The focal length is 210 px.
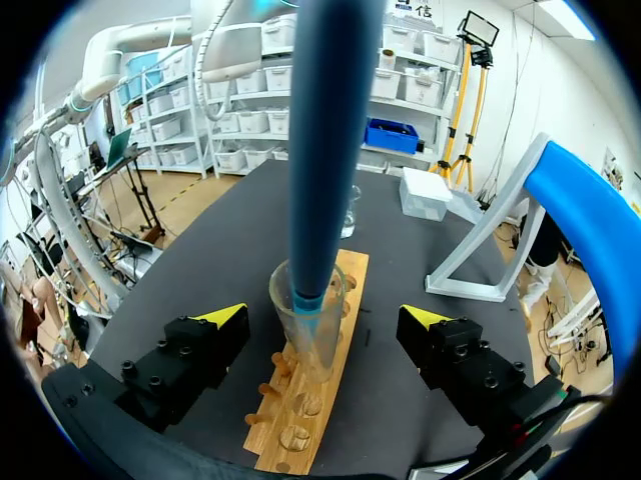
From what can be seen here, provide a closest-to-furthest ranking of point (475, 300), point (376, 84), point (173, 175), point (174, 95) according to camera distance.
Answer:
point (475, 300) → point (376, 84) → point (174, 95) → point (173, 175)

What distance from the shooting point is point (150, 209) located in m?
1.291

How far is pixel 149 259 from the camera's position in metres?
0.825

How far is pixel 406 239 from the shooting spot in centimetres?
38.5

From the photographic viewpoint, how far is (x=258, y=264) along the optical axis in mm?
326

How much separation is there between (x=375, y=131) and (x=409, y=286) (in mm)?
1482

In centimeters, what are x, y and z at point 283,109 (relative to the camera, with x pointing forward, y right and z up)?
(168.4, -37.5, 114.5)

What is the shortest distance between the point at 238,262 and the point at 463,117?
2.295 metres

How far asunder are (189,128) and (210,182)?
1.207 metres

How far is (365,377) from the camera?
0.648 feet

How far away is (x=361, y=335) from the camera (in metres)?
0.241

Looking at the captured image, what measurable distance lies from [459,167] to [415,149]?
781mm

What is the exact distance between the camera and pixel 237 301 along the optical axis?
27.0cm

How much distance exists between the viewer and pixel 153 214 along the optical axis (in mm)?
1325

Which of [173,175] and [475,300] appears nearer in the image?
[475,300]

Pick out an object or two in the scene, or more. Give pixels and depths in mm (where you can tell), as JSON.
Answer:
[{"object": "pale stand", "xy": [480, 256], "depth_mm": 349}, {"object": "clear test tube", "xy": [305, 319]}, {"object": "wooden rack", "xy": [309, 401], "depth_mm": 116}, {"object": "glass beaker", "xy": [349, 213]}]

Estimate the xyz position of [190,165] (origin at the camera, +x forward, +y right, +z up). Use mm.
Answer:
(2335, -1806, 921)

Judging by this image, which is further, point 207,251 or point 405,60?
point 405,60
